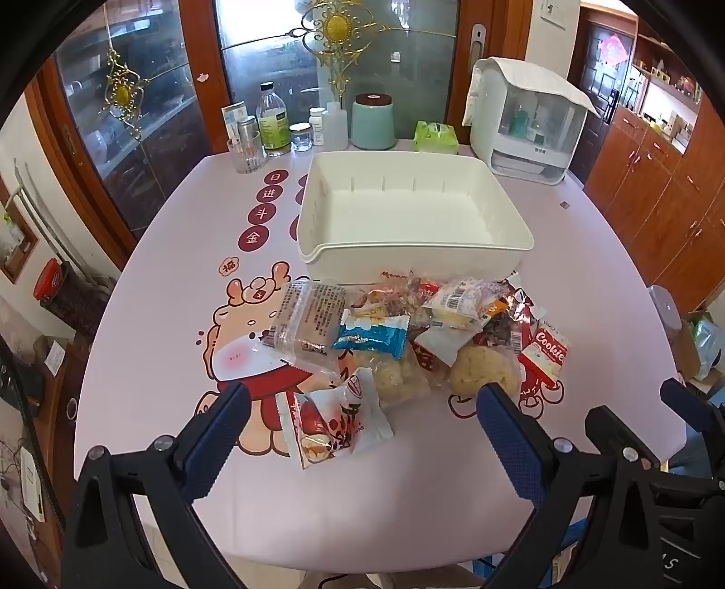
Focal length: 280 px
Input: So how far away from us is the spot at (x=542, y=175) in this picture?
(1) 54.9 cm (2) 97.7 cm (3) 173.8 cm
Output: (1)
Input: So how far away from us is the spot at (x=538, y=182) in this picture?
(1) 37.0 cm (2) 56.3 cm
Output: (2)
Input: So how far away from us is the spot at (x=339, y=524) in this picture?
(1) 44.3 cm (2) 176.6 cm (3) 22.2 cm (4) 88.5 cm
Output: (3)
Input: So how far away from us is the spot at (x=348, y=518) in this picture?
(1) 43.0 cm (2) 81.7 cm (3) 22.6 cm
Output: (3)
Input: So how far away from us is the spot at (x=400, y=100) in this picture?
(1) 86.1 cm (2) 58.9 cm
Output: (2)
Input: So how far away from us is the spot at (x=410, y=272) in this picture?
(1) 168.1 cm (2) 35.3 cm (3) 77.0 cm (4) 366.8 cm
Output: (2)
